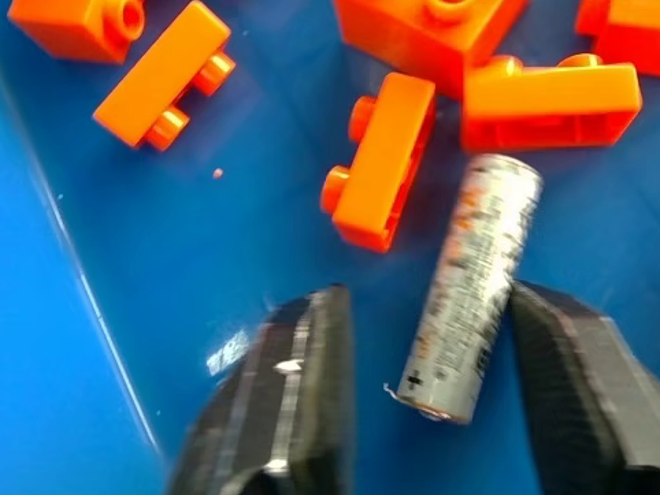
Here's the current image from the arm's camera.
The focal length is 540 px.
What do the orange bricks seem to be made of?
Shiny plastic
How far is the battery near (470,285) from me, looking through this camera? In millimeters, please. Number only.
94
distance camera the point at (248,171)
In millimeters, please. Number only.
121
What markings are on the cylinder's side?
Small dark print and orange patches
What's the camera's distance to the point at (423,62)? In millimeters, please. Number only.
109
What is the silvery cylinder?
It looks like a worn cylindrical battery.
